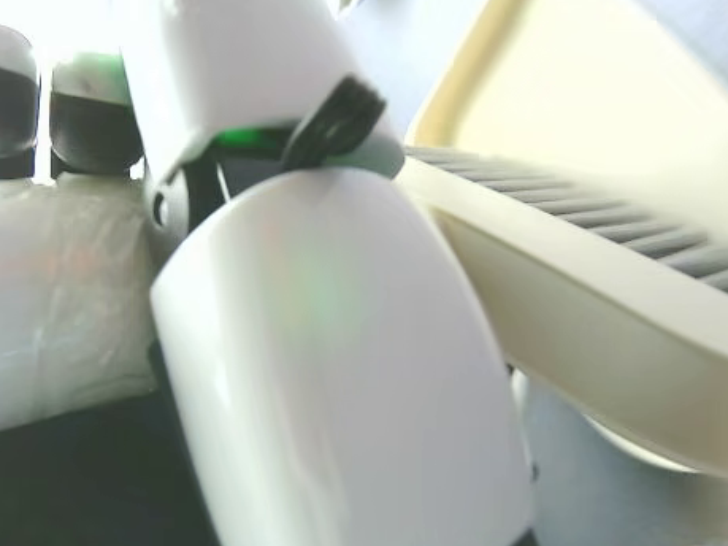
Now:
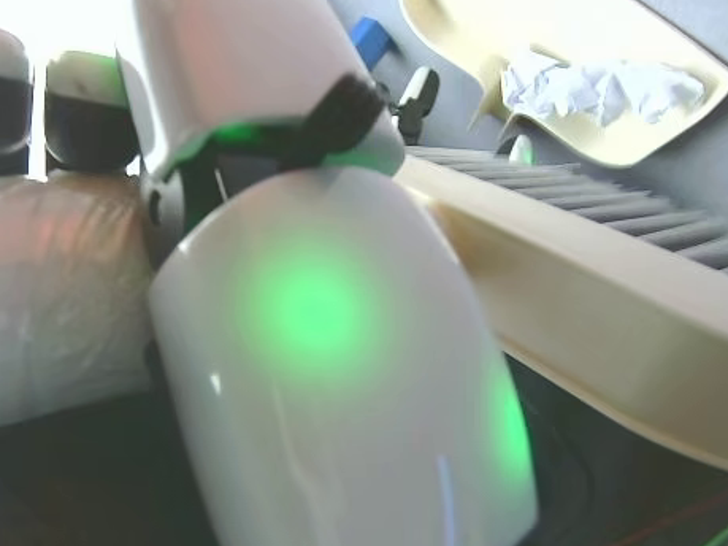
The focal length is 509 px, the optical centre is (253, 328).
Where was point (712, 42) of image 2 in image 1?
out of view
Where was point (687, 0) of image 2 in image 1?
out of view
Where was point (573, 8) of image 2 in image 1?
[706, 184]
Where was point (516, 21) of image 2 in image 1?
[587, 188]
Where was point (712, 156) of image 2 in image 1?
out of view
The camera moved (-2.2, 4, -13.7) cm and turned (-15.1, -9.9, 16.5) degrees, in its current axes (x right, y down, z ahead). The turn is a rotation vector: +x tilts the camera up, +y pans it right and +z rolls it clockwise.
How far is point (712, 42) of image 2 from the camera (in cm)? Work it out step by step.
Match in image 1: out of view, so can't triangulate
Depth by eye ≈ 20.0 cm
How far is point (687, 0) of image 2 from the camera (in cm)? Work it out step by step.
Match in image 1: out of view, so can't triangulate
Depth by eye ≈ 19.3 cm
